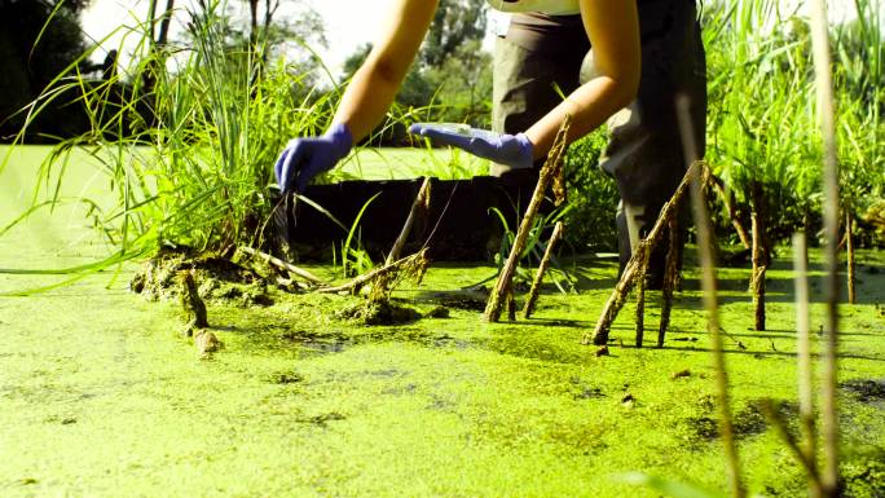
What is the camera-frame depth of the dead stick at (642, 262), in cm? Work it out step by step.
Edge pixels: (700, 160), (604, 346)
Physical span across the view ≈ 36.4 cm
Span in the image = √((700 − 604)² + (346 − 160)²) = 209 px
Focal length ≈ 930 px
Depth = focal length × physical span ÷ span in the image = 930 × 36.4 ÷ 209 = 162.0 cm
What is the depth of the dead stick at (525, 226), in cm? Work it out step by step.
Edge pixels: (567, 121), (486, 321)
Physical span across the view ≈ 41.3 cm
Span in the image = √((567 − 486)² + (321 − 121)²) = 216 px
Depth = focal length × physical span ÷ span in the image = 930 × 41.3 ÷ 216 = 177.8 cm
